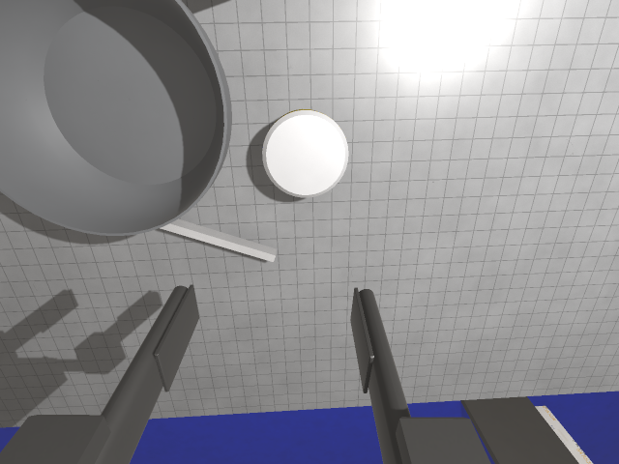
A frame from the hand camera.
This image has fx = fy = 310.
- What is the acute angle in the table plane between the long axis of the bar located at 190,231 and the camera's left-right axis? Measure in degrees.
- About 20°.
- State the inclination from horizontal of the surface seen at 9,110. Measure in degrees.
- About 69°.
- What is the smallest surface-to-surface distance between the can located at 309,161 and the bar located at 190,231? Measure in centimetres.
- About 7.9 cm.
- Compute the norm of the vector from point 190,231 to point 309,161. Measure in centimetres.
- About 15.5 cm.
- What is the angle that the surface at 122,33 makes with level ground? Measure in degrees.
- About 0°.
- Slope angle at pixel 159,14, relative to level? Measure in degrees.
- About 53°.
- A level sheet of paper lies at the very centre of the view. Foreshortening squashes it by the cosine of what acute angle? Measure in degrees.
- About 24°.
